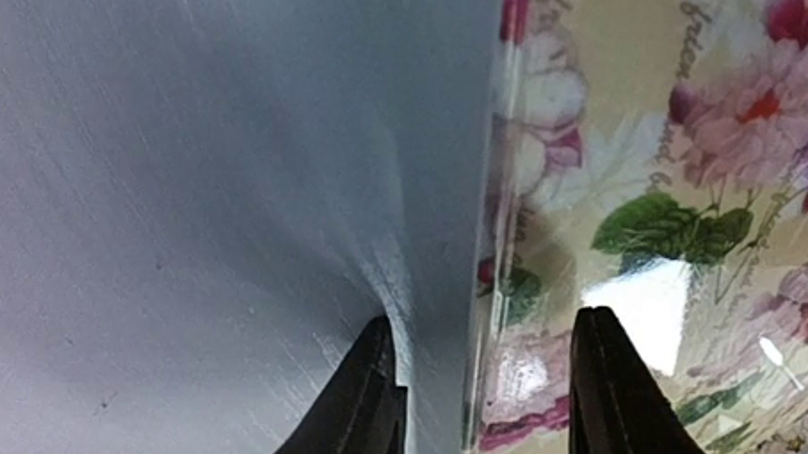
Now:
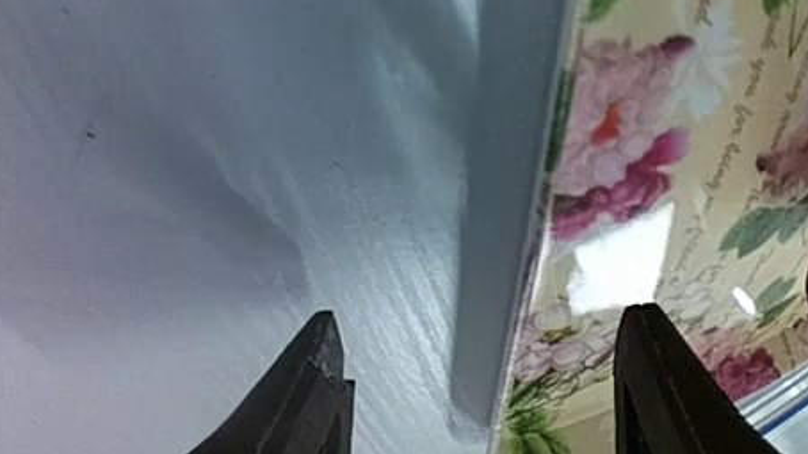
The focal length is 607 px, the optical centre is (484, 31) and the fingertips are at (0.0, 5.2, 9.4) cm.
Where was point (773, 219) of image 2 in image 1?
[714, 398]
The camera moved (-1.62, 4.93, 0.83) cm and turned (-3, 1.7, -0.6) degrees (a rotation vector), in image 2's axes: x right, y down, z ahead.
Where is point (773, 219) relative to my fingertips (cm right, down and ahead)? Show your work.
Same point in image 1: (714, 398)
Lens distortion: too large to triangulate
Estimated depth ≈ 14.5 cm
Right of the camera ≈ 7.7 cm
Down from the camera ≈ 5.0 cm
From the fingertips = (right, down, depth) − fingertips = (7.7, 5.0, 14.5) − (0.0, 5.2, 9.4) = (7.7, -0.2, 5.1) cm
Between the fingers? no
